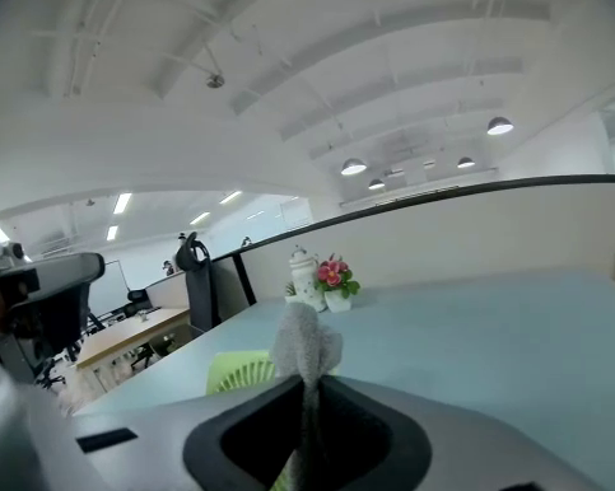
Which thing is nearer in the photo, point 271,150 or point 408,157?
point 271,150

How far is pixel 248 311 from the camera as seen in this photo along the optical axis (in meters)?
0.716

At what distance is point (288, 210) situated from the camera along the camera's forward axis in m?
5.581

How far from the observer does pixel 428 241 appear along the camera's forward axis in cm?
50.1

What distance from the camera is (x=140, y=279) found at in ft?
13.336

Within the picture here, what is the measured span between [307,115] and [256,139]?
1.231 m

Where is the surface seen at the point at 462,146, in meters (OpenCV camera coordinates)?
(4.085, -2.828, 4.091)

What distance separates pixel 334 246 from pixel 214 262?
670 mm

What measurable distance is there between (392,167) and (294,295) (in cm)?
599.7

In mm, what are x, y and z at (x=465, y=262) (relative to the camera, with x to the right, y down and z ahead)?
(454, 35, 452)

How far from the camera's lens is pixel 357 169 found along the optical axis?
3798mm

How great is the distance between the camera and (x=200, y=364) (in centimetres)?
37.3

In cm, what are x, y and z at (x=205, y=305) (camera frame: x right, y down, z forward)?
(-48.3, 27.1, 81.3)

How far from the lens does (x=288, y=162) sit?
4.407 meters

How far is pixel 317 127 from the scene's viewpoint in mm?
4147

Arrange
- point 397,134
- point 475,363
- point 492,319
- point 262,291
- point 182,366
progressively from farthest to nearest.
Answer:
point 397,134 → point 262,291 → point 182,366 → point 492,319 → point 475,363

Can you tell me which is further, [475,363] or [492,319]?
[492,319]

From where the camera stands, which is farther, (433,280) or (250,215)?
(250,215)

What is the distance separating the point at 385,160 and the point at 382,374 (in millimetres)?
6088

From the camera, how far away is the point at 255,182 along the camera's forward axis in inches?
134.96

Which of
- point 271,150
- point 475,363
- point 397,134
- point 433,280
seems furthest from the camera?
point 397,134

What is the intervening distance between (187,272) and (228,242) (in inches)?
192.19

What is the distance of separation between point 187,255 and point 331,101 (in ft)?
13.430
